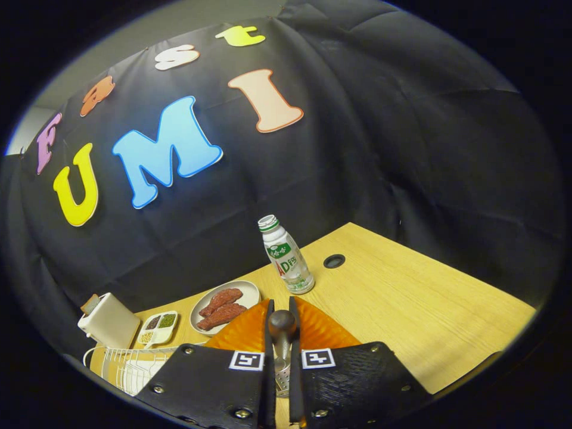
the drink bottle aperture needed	0.059 metres
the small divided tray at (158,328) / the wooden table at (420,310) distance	0.631 metres
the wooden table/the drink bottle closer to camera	the wooden table
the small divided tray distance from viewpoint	0.398 metres
